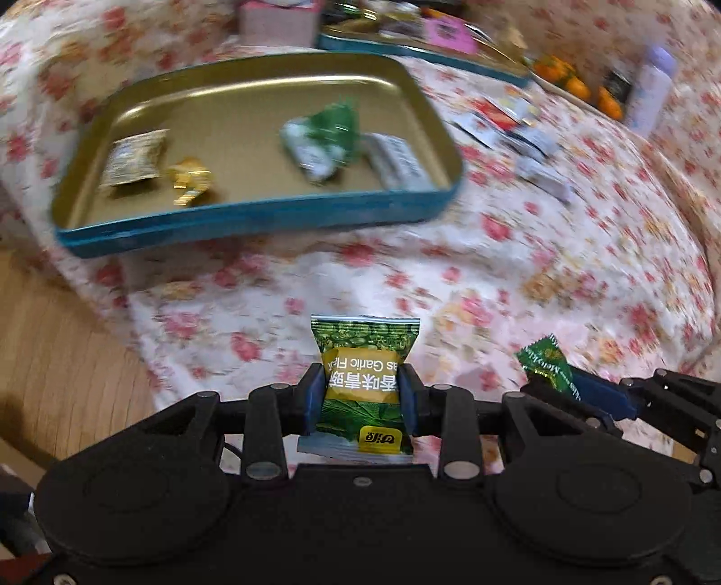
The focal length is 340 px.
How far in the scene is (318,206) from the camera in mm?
188

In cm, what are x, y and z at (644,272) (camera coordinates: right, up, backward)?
(28.2, 2.0, -25.0)

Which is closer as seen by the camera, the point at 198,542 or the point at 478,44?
the point at 198,542

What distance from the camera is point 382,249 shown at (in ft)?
0.761

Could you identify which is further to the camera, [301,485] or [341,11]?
[341,11]

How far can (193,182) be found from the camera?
201 millimetres

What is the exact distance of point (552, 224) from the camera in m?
0.256

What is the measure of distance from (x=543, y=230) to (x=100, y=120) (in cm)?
41.5

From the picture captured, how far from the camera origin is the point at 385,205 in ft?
0.663

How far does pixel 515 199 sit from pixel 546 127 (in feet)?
0.557

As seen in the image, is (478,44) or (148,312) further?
(478,44)

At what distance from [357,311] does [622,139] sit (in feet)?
1.640

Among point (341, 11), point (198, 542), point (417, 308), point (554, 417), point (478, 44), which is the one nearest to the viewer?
point (198, 542)

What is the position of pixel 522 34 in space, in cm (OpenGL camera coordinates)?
(27.8, 45.5, -41.0)

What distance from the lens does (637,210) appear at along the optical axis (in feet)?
0.969

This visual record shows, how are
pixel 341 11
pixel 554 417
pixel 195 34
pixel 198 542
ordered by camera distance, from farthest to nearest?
pixel 341 11 → pixel 195 34 → pixel 554 417 → pixel 198 542

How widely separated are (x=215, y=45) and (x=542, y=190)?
0.449 m

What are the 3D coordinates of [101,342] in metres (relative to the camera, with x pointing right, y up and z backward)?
(-0.701, -0.132, -0.686)

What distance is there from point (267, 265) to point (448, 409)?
0.178 meters

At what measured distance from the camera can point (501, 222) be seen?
240 mm

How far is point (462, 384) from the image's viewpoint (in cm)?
21.8

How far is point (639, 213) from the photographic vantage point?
0.961ft
